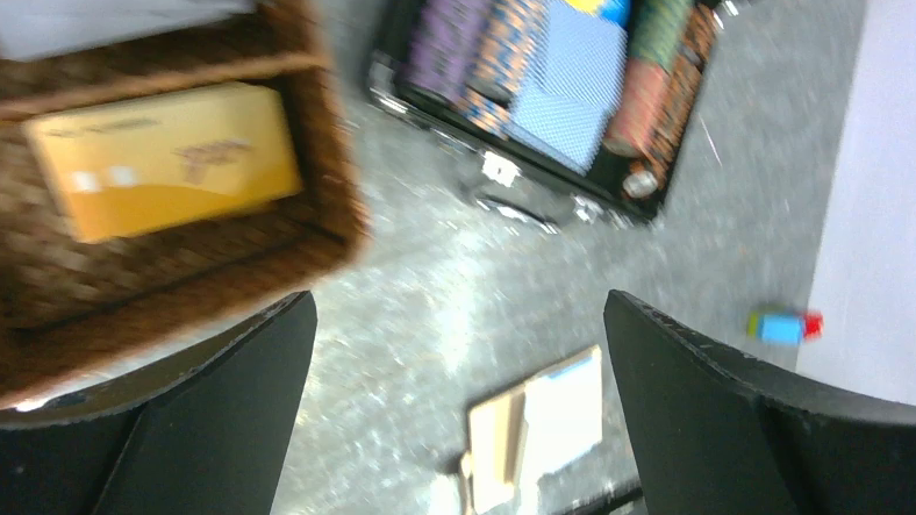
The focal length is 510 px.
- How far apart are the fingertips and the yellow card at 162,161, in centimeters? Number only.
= 16.9
